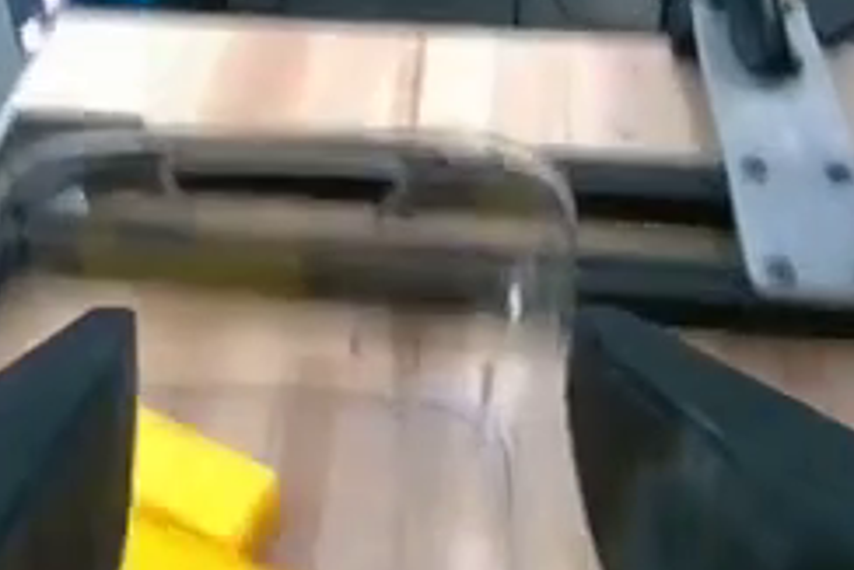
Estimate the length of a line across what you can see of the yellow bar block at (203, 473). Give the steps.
True size ≈ 2.8 cm
Endpoints: (179, 525), (219, 443)
Size in pixels = √((219 - 179)² + (525 - 443)²) = 91 px
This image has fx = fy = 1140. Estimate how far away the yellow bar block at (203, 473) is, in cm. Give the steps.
Distance from the camera = focal length · true size / size in pixels = 1140 · 2.8 / 91 = 35.1 cm
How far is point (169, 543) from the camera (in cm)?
33.5
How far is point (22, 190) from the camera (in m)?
0.462
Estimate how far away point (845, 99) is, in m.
0.485
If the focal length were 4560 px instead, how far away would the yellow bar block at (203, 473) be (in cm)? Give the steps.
Distance from the camera = focal length · true size / size in pixels = 4560 · 2.8 / 91 = 140.3 cm
